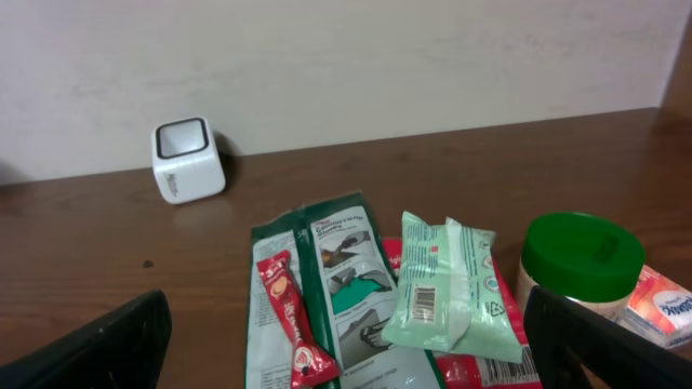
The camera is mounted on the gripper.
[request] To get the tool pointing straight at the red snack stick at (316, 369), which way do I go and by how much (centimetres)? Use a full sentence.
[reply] In the plane normal to the approach direction, the tool must move to align with the red snack stick at (316, 369) by 1.8 cm to the left and 12.9 cm down.
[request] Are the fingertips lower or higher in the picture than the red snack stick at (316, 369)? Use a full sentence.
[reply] In the picture, the fingertips appear higher than the red snack stick at (316, 369).
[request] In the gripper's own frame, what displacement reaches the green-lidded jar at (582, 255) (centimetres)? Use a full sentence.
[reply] It's 15.1 cm to the right, 5.6 cm down and 11.3 cm forward.
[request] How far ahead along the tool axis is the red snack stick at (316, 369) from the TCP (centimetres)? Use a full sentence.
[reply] The approach depth from the fingertips to the red snack stick at (316, 369) is about 8.8 cm.
